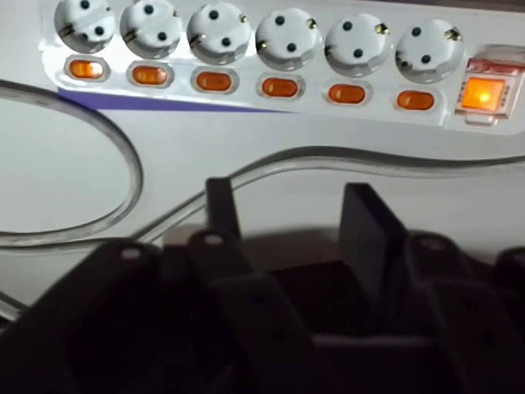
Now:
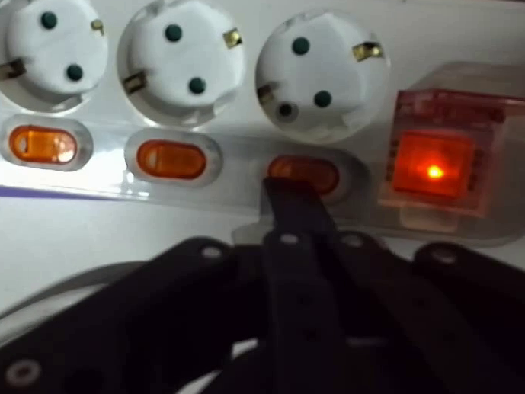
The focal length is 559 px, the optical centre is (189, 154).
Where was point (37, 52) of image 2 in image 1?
[272, 36]
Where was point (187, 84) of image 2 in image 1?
[352, 52]
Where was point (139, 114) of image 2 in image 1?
[332, 71]
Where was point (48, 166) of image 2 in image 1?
[281, 98]
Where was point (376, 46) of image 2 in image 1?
[458, 35]
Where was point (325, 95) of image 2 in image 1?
[427, 57]
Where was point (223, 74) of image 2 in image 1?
[373, 47]
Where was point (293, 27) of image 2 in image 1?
[415, 24]
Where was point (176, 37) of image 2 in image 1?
[348, 28]
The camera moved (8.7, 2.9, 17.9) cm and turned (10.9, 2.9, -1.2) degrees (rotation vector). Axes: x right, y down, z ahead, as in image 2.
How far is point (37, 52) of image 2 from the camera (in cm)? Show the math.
Match in image 1: (272, 36)
Lens distortion: small
Corrected for the turn = (272, 36) rotated by (-10.9, -2.9, 1.2) degrees = (243, 146)
Parallax in x = 243 - 37 = 206 px
Pixels from centre = 243 - 189 = 54 px
Depth = (focal length * move right - pixels from centre * move ahead) / parallax = (559 * 8.7 - 54 * 17.9) / 206 = (4863.3 - 966.6) / 206 = 3896.7 / 206 = 18.9 cm
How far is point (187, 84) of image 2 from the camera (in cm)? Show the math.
Match in image 1: (352, 52)
Lens distortion: small
Corrected for the turn = (352, 52) rotated by (-10.9, -2.9, 1.2) degrees = (320, 163)
Parallax in x = 320 - 187 = 133 px
Pixels from centre = 320 - 189 = 131 px
Depth = (focal length * move right - pixels from centre * move ahead) / parallax = (559 * 8.7 - 131 * 17.9) / 133 = (4863.3 - 2344.9) / 133 = 2518.4 / 133 = 18.9 cm
